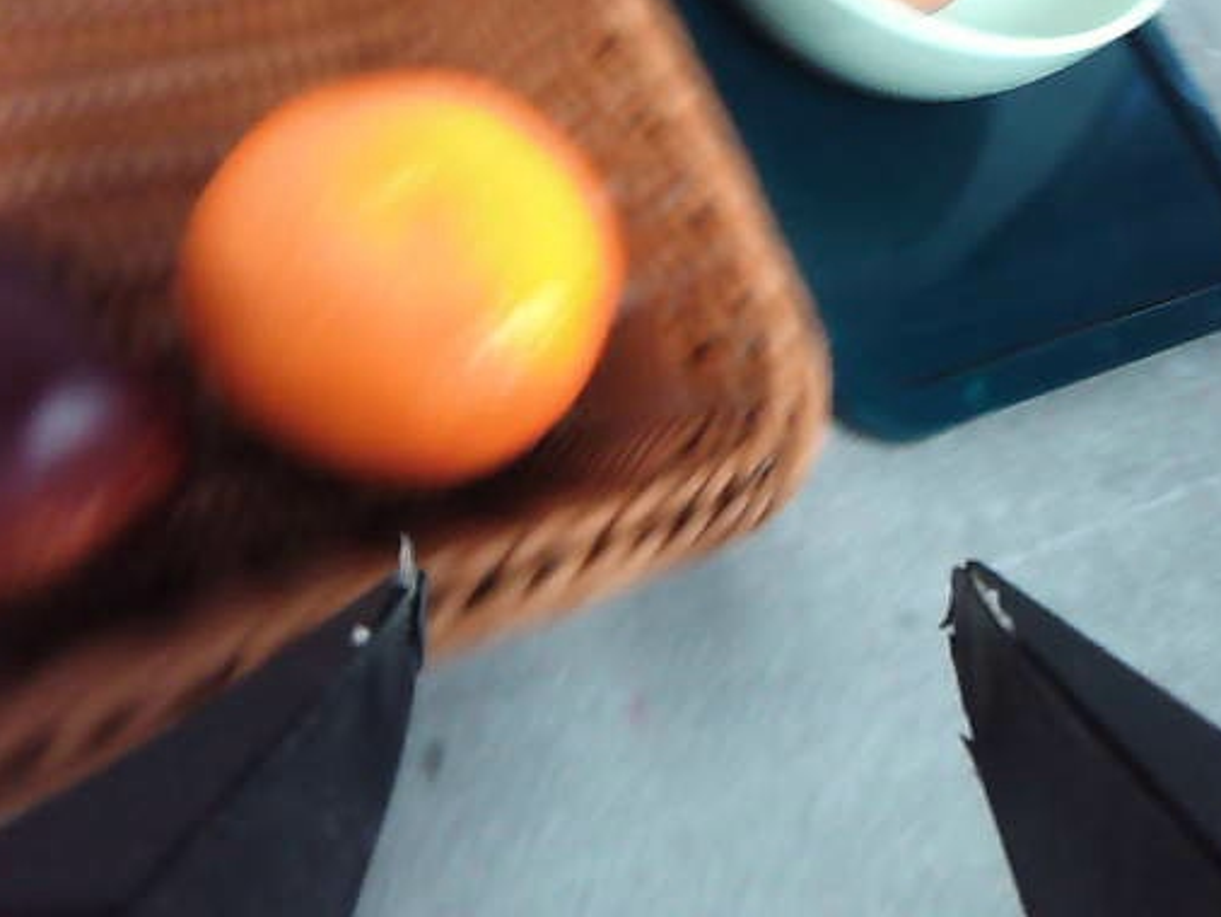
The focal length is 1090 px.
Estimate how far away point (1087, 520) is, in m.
0.285
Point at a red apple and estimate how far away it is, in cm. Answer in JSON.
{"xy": [32, 447], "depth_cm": 16.1}
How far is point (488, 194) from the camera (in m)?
0.190
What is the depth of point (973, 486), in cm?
27.9
